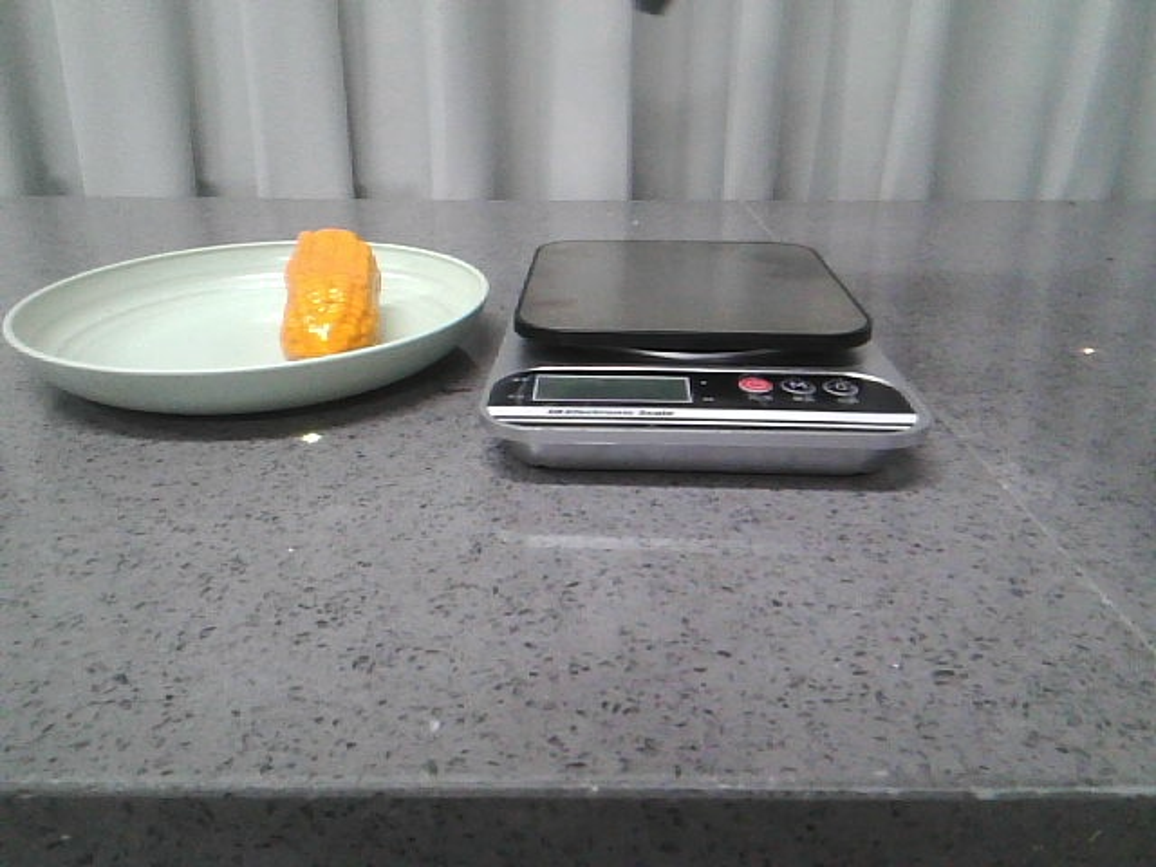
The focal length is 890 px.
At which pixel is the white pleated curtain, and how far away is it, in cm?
(102, 100), 73.1 cm
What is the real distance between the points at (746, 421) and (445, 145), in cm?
54.3
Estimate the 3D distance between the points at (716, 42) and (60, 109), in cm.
59.0
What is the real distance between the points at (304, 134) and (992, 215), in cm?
62.0
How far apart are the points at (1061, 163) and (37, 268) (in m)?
0.90
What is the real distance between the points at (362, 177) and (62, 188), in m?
0.28
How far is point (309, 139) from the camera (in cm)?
74.4
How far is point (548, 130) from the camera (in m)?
0.78
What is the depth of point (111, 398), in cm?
31.3
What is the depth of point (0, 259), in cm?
78.9
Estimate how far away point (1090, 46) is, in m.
0.71
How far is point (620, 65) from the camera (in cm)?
72.0
